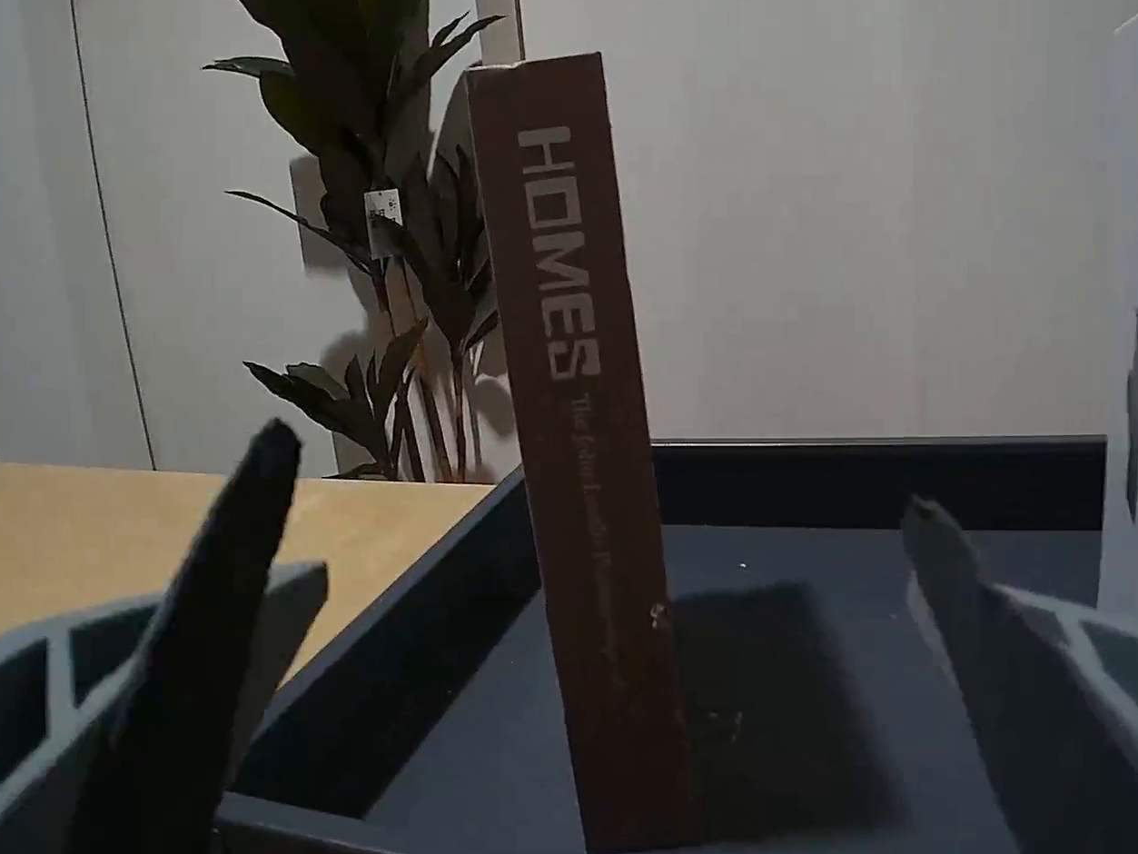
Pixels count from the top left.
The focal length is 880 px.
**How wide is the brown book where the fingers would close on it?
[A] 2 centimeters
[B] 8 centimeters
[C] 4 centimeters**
[C] 4 centimeters

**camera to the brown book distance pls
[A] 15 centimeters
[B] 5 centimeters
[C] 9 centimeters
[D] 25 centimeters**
[D] 25 centimeters

